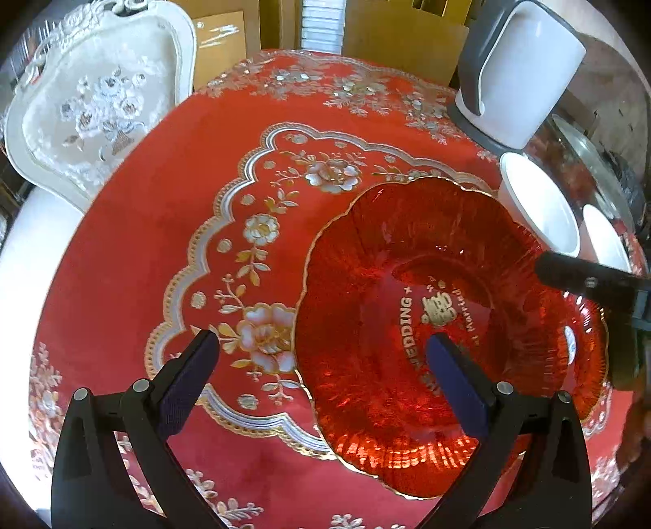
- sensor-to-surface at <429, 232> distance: 17.1cm
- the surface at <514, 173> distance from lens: 19.6cm
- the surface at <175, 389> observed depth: 6.6cm
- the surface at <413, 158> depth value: 23.0cm
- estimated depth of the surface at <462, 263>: 17.9cm
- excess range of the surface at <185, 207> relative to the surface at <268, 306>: 2.7cm
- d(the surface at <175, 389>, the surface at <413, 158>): 26.6cm
